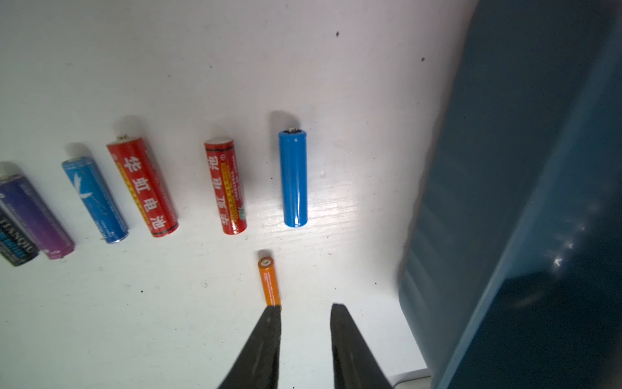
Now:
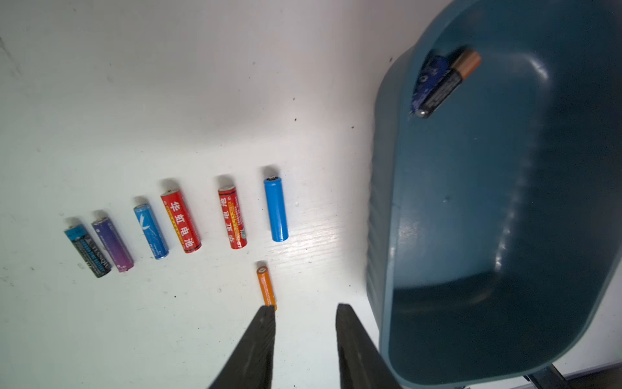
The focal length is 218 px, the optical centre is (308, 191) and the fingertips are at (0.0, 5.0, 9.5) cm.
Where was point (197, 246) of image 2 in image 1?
[171, 227]
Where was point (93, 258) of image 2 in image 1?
[3, 238]
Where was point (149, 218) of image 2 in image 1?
[90, 180]
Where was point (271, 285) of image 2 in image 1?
[276, 281]
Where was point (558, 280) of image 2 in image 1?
out of view
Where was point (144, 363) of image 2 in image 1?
[104, 368]
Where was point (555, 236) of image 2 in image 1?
out of view
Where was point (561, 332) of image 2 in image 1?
out of view
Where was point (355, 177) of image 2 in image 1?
[411, 141]
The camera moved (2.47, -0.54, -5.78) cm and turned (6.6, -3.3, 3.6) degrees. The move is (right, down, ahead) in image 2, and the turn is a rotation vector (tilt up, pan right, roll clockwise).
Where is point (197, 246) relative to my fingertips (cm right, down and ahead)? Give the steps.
Same point in image 1: (171, 227)
Lens distortion: small, but non-square pixels can throw off triangulation
Depth: about 17.5 cm
Right of the camera: about -8.9 cm
Down from the camera: about 4.1 cm
Offset = (right, down, depth) - fingertips = (-8.9, 4.1, 17.5) - (0.0, 5.0, 9.5) = (-8.9, -0.9, 8.0) cm
Is that point where the fingertips would close? no
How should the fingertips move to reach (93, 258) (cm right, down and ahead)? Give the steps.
Same point in image 1: (3, 238)
Lens distortion: small
With the camera's turn undone = (3, 238) rotated by (-6.6, 3.3, -3.6) degrees = (32, 279)
Parallax in x = 32 - 93 = -61 px
Pixels from centre = 32 - 308 = -276 px
Depth = (focal length * move right - pixels from centre * move ahead) / parallax = (218 * 2.47 - (-276) * (-5.78)) / (-61) = (538.46 - 1595.28) / (-61) = -1056.82 / (-61) = 17.3 cm
Right of the camera: about -17.1 cm
Down from the camera: about 5.0 cm
Offset = (right, down, depth) - fingertips = (-17.1, 5.0, 17.3) - (0.0, 5.0, 9.5) = (-17.1, 0.0, 7.8) cm
Is that point where the fingertips would close? no
